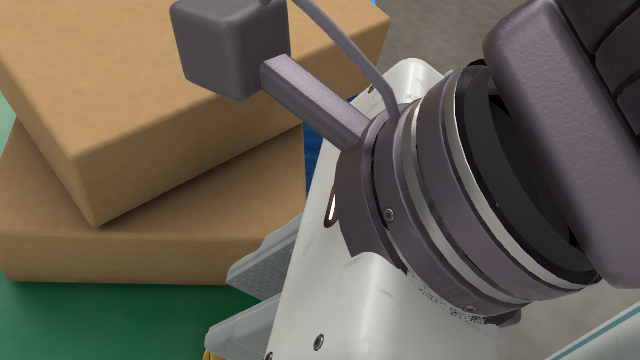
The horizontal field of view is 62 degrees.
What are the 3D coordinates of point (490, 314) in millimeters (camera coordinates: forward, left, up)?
(138, -45, -35)

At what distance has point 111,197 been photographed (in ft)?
0.854

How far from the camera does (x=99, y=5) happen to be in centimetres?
28.2

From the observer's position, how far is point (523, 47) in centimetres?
11.8

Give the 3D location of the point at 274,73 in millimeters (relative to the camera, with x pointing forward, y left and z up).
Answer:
(143, 12, 29)

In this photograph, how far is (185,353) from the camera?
0.303 metres

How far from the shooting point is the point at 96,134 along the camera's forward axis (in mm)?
232

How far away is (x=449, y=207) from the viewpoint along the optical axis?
117 millimetres

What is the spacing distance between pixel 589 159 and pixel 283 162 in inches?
8.76

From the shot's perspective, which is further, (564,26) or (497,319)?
(497,319)

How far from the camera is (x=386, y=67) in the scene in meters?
2.169

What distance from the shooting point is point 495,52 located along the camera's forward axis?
4.78 inches

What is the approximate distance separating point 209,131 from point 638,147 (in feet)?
0.684

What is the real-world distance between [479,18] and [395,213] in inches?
101.82

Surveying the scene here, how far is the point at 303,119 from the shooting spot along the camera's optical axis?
148 millimetres

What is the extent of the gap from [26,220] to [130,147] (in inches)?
3.03

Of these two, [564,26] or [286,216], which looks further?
[286,216]

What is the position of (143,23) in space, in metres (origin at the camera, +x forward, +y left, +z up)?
(0.279, 0.093, 0.083)

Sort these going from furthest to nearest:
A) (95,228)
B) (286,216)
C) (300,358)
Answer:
1. (286,216)
2. (95,228)
3. (300,358)

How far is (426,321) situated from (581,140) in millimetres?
54

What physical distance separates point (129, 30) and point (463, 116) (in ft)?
0.682

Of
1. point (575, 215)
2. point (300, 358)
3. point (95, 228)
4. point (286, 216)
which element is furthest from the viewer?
point (286, 216)

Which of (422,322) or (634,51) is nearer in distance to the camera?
(634,51)
